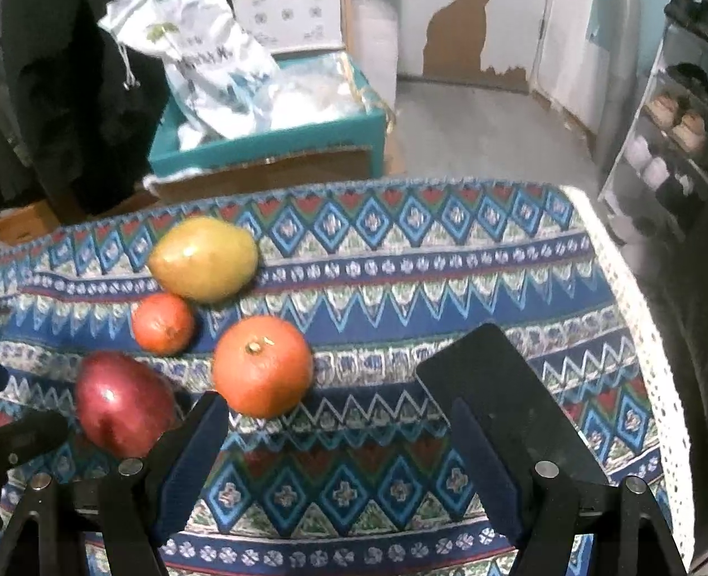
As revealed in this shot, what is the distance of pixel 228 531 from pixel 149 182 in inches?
18.91

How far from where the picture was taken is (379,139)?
0.479 meters

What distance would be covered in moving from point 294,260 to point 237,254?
56mm

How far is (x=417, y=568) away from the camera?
0.150 meters

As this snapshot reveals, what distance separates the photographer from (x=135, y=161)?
2.151ft

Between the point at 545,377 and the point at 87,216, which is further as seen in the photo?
the point at 87,216

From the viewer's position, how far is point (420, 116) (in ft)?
3.890

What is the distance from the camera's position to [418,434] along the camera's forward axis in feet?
0.677

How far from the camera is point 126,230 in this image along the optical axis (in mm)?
285

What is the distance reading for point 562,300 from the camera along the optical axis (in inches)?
9.68

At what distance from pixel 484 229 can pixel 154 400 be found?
0.287 meters

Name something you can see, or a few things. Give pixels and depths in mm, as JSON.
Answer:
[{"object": "larger orange", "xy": [262, 365], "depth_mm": 181}, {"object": "apple", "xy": [125, 403], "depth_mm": 155}]

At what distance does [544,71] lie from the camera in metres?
1.264

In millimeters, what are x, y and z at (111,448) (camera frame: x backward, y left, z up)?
(-152, 145, -95)

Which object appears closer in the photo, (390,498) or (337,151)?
(390,498)

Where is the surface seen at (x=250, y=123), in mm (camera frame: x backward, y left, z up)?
(-479, 158, 260)

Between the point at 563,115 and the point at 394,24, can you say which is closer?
the point at 394,24

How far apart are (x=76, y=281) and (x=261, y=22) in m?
0.592
